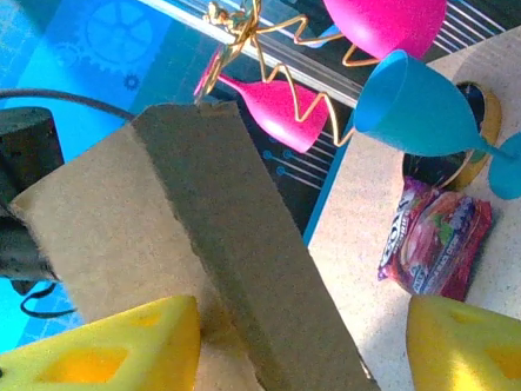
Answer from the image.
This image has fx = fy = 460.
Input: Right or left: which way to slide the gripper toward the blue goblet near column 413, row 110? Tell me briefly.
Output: For the blue goblet near column 413, row 110, it's right.
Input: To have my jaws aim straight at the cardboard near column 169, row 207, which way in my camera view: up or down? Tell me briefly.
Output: Move the hand up.
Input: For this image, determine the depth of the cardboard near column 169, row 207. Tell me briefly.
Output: Approximately 9.4 cm.
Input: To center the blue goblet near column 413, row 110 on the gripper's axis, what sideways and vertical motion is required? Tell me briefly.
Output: Move 9.5 cm to the right and 6.9 cm down.
